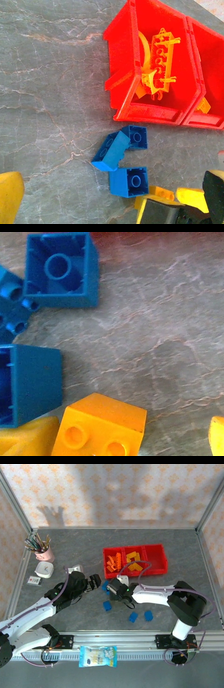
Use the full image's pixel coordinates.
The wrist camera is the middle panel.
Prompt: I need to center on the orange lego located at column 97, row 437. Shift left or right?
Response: Confirmed: left.

